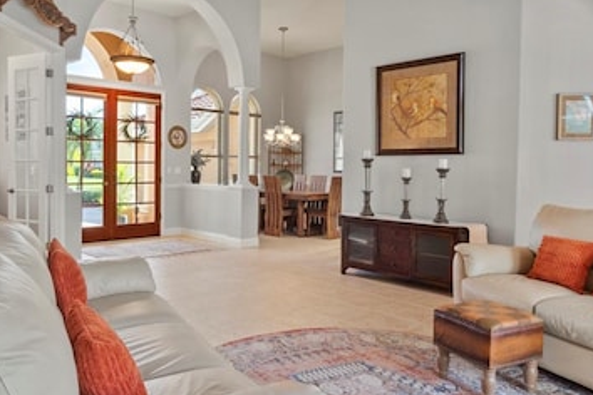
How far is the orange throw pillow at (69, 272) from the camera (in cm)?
218.2
